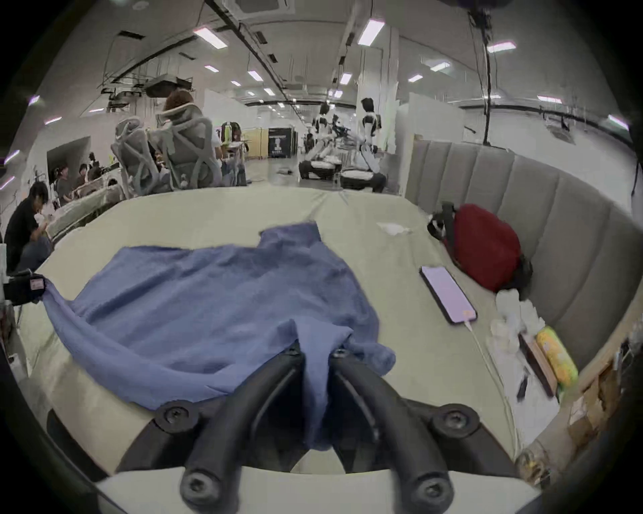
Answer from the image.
Can you tell if pixel (x=216, y=246) is more than 910 millimeters away from the camera? Answer yes or no.
No
What's the 3D distance pixel (x=287, y=313) to pixel (x=216, y=246)? Answer in mm. Roughly is fine.
277 millimeters
What depth would a depth sensor at the camera report for pixel (x=223, y=198)? Answer in mm. Roughly is fine.
755 millimeters
what's the real distance pixel (x=362, y=150) to pixel (x=399, y=146)
Answer in mm. Roughly is fine.
701 millimeters
